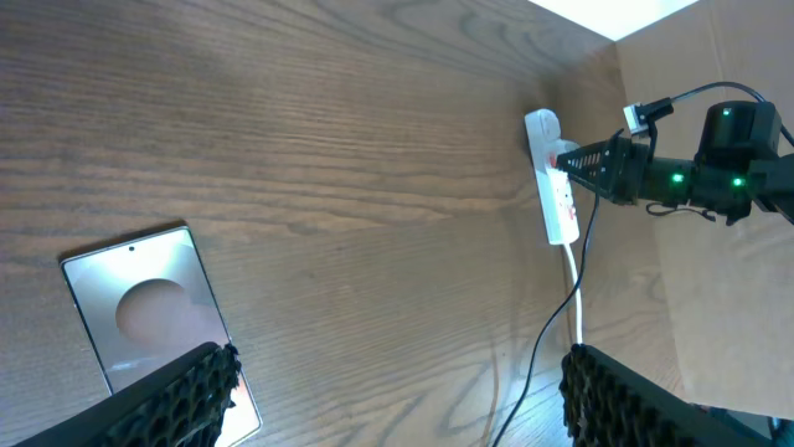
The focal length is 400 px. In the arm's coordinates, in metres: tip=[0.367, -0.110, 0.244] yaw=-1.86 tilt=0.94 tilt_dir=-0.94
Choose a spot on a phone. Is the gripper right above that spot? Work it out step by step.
Phone: at (139, 284)
Spot straight below the gripper: (172, 334)
Gap right in the picture ≈ -0.025 m
Gap up in the picture ≈ 0.033 m
Picture right, in the arm's axes = (cos(yaw), sin(yaw)) = (cos(-1.86), sin(-1.86)) = (-0.285, -0.958)
Picture up, in the arm's axes = (-sin(yaw), cos(yaw)) = (0.958, -0.285)
Move = gap right × picture right + gap up × picture up = -0.025 × (-0.285, -0.958) + 0.033 × (0.958, -0.285) = (0.039, 0.015) m
Goal = tip + move = (0.367, -0.110) + (0.039, 0.015) = (0.406, -0.095) m
Length of the move = √(0.039² + 0.015²) = 0.042 m
Lined up (within 0.02 m)? 0.042 ≥ 0.02, so no
